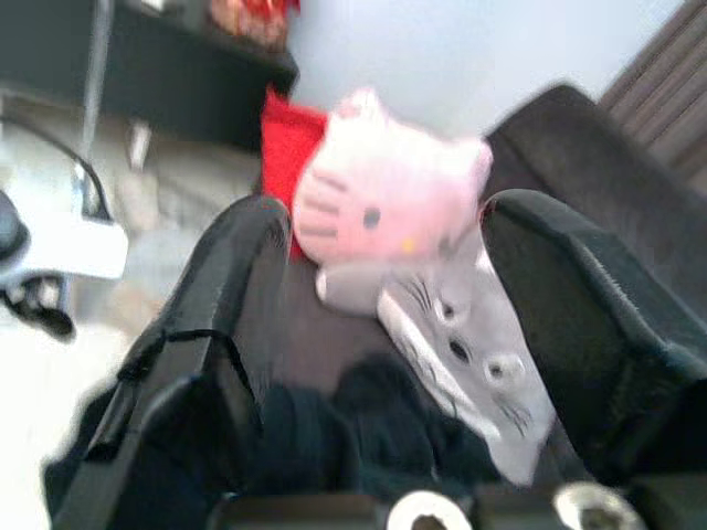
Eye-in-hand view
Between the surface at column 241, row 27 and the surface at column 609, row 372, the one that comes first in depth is the surface at column 609, row 372.
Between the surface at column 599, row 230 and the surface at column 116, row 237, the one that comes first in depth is the surface at column 599, row 230.
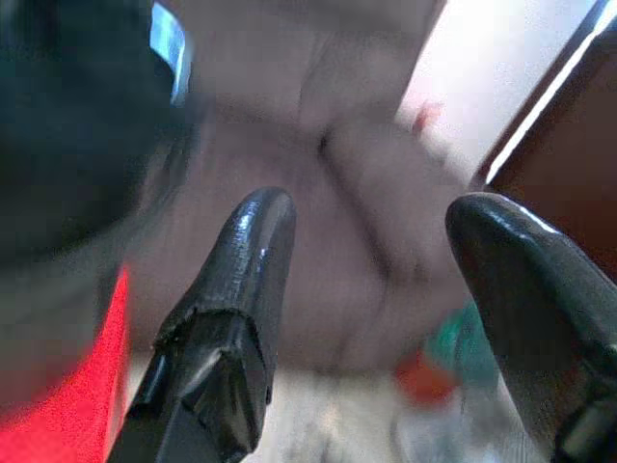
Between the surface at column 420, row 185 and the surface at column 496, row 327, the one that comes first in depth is the surface at column 496, row 327.
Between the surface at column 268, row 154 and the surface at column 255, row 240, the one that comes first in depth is the surface at column 255, row 240.
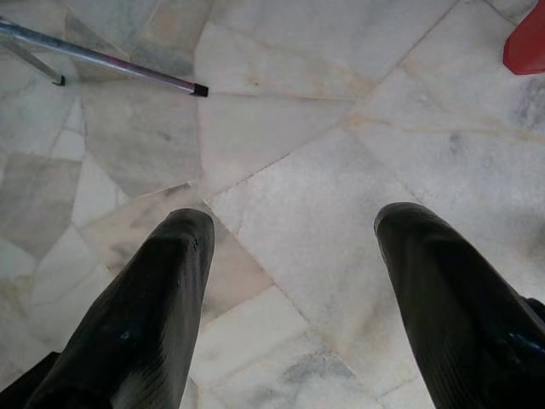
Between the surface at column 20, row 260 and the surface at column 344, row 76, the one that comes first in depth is the surface at column 344, row 76.
